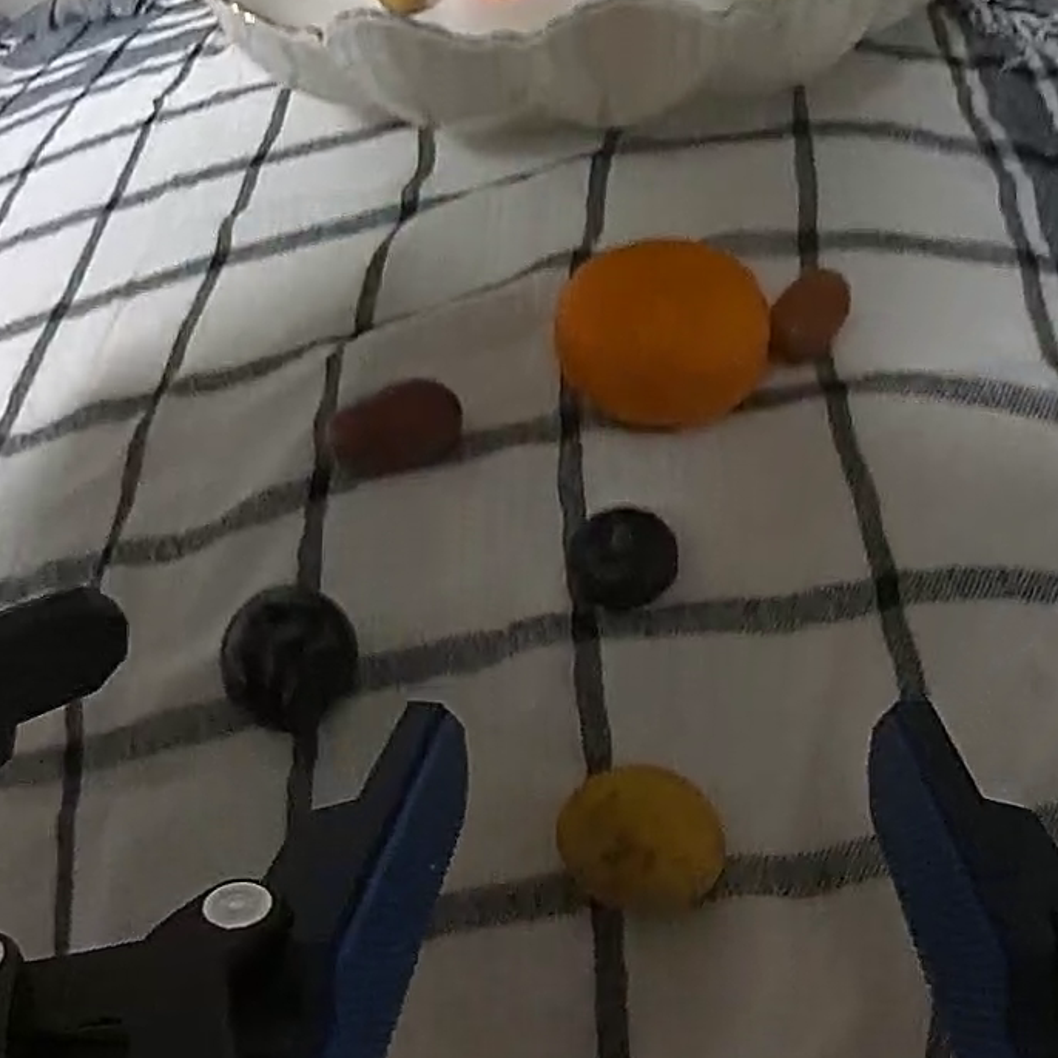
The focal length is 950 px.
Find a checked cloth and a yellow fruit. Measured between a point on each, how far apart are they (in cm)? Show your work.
Checked cloth: at (964, 485), depth ≈ 20.1 cm
Yellow fruit: at (640, 835), depth ≈ 14.3 cm
Difference in the image plane ≈ 8.8 cm
Depth difference = 20.1 - 14.3 = 5.8 cm
Distance = sqrt(difference in the image plane^2 + depth difference^2) = sqrt(8.8^2 + 5.8^2) = 10.5 cm
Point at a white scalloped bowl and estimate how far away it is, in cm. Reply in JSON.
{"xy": [594, 68], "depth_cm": 22.2}
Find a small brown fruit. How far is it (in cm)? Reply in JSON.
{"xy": [810, 315], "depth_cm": 21.8}
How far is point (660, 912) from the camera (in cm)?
15.4
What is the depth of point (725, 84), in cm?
24.5
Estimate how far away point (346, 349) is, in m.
0.233
